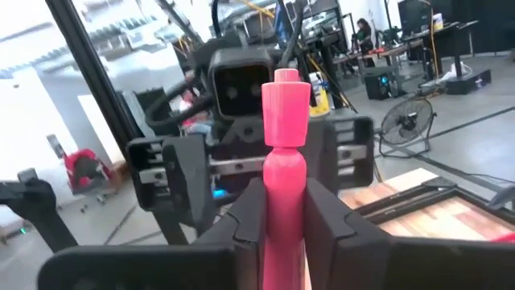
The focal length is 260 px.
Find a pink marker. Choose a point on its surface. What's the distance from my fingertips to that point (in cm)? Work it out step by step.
Where the fingertips would meet: pixel (280, 191), depth ~ 10.9 cm
Pink marker: pixel (286, 92), depth ~ 9.0 cm
Ahead = object depth - fingertip depth = 9.0 - 10.9 = -1.9 cm
Right of the fingertips ~ 0.1 cm
Down from the fingertips ~ -3.7 cm
Straight-line distance = sqrt(ahead**2 + right**2 + down**2) = sqrt((-1.9)**2 + 0.1**2 + (-3.7)**2) = 4.2 cm
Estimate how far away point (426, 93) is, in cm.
426.9
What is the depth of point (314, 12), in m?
5.778
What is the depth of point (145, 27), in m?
4.731
